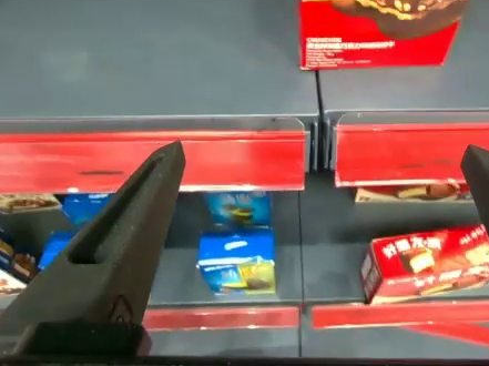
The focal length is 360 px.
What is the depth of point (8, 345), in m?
0.061
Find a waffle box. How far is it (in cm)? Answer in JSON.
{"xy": [381, 12], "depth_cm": 20.5}
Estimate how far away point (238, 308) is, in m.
0.561
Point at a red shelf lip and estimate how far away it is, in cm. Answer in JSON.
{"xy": [401, 153], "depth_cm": 21.9}
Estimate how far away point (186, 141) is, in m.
0.214
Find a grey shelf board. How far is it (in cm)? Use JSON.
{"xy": [128, 48], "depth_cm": 25.3}
